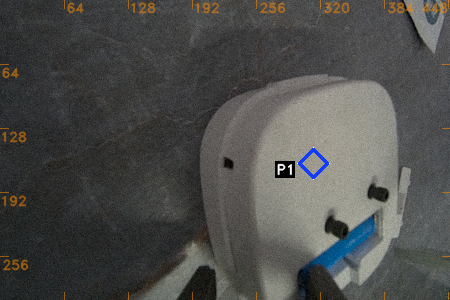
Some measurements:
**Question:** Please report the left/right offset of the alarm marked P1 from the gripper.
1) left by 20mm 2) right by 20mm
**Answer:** 2

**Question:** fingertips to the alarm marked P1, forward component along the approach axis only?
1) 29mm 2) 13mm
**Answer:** 2

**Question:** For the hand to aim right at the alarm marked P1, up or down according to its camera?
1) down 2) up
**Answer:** 2

